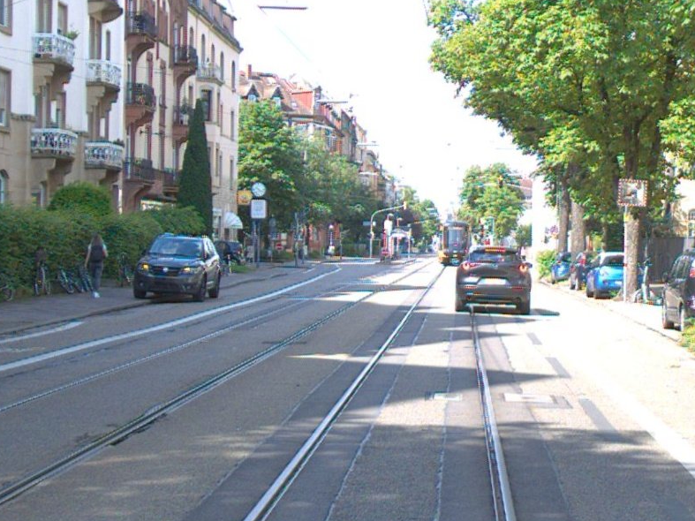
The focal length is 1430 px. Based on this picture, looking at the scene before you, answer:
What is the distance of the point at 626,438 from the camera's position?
11.7m

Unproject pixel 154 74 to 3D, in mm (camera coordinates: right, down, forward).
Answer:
(-10428, -9669, 78403)

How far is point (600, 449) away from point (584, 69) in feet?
117

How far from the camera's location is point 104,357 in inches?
777

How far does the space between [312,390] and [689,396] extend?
4136 mm

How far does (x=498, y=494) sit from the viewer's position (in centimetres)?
912

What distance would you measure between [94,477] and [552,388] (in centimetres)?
751

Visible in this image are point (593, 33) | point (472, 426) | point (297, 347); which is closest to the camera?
point (472, 426)

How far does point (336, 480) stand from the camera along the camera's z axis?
9.41m

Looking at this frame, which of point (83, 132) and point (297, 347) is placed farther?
point (83, 132)

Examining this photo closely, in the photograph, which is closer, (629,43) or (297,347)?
(297,347)

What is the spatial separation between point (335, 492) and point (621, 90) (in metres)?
30.6

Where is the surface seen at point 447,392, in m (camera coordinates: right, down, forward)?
(1.07, 1.35, 15.28)

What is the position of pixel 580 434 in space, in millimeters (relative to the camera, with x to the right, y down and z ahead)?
(1978, 1399, 11991)

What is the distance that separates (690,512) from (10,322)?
21.1 metres

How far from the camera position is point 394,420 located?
42.0ft

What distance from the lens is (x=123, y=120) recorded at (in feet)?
231

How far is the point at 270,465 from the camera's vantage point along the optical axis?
1010cm

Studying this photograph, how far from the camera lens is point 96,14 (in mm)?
63406

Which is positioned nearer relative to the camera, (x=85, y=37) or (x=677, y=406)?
(x=677, y=406)

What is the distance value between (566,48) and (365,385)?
82.5 ft

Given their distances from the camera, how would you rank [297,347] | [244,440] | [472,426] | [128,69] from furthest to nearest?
1. [128,69]
2. [297,347]
3. [472,426]
4. [244,440]

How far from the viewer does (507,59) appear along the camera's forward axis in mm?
44783
